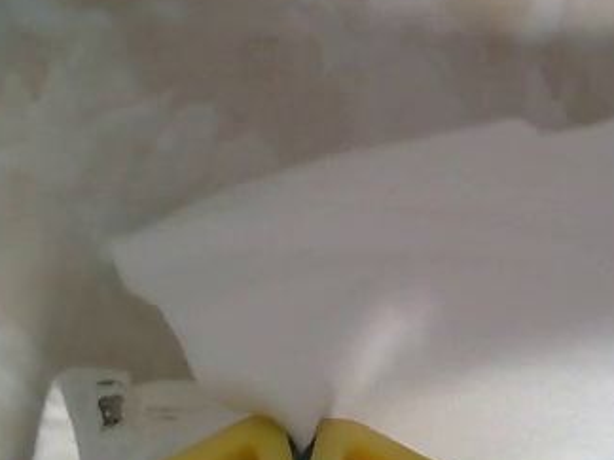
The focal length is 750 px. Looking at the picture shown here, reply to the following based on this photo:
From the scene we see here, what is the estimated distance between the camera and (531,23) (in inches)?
10.47

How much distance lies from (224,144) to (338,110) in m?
0.040

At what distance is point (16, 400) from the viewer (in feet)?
0.711

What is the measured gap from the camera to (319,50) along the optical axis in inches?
9.70

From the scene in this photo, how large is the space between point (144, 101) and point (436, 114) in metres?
0.098

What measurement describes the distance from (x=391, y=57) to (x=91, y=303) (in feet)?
0.415

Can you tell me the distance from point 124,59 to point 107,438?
0.114 metres

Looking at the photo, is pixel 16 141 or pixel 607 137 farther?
pixel 607 137

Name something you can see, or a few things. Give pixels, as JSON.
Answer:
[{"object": "white t-shirt", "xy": [499, 279]}]

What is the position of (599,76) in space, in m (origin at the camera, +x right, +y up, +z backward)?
(0.107, 0.056, -0.271)

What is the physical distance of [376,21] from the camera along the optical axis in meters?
0.252

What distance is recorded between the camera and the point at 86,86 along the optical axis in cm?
22.8

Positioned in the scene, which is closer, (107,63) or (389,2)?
(107,63)

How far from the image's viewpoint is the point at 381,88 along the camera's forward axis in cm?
25.1

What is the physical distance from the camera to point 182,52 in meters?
0.236

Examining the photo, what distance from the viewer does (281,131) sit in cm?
24.1

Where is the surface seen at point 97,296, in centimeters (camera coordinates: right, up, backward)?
(-6.3, -2.0, -22.4)
